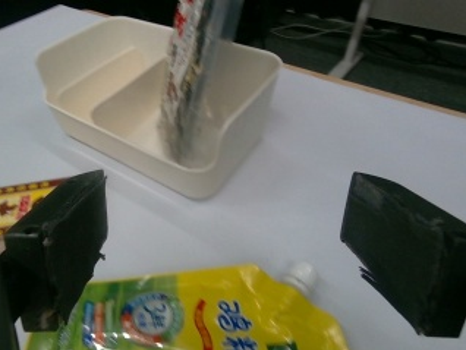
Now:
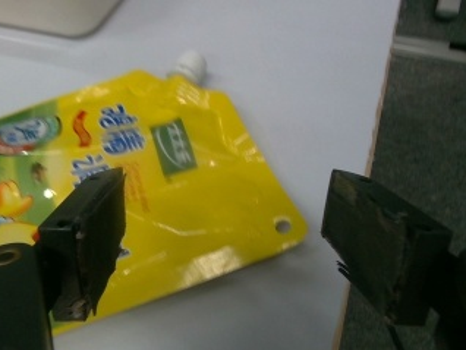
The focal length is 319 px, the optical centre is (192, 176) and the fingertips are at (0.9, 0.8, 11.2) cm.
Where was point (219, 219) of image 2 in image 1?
out of view
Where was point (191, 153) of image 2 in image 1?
out of view
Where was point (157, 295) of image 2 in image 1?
out of view
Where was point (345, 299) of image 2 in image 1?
out of view
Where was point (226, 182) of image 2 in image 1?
out of view
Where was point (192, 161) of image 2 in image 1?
out of view
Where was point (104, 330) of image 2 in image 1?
out of view
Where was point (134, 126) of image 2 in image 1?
[249, 334]
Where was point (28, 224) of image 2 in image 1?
out of view
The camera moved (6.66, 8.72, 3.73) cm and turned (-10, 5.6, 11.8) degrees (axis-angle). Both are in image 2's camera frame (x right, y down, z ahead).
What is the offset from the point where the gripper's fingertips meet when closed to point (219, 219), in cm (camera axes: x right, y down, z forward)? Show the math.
Match in image 1: out of view, so can't triangulate
Estimated depth ~ 15.1 cm
Right of the camera = (x - centre x) * depth / focal length = (219 - 192) * 15.1 / 319 = 1.3 cm
Down from the camera = (y - centre y) * depth / focal length = (219 - 176) * 15.1 / 319 = 2.0 cm
From the fingertips = (right, down, depth) - fingertips = (1.3, 2.0, 15.1) - (0.9, 0.8, 11.2) = (0.4, 1.2, 3.9) cm
Would the fingertips close on that exact spot? no
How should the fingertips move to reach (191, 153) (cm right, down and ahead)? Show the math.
Match in image 1: out of view, so can't triangulate
Estimated depth ~ 17.3 cm
Right of the camera = (x - centre x) * depth / focal length = (191 - 192) * 17.3 / 319 = -0.1 cm
Down from the camera = (y - centre y) * depth / focal length = (153 - 176) * 17.3 / 319 = -1.2 cm
From the fingertips = (right, down, depth) - fingertips = (-0.1, -1.2, 17.3) - (0.9, 0.8, 11.2) = (-1.0, -2.0, 6.1) cm
Would the fingertips close on that exact spot? no
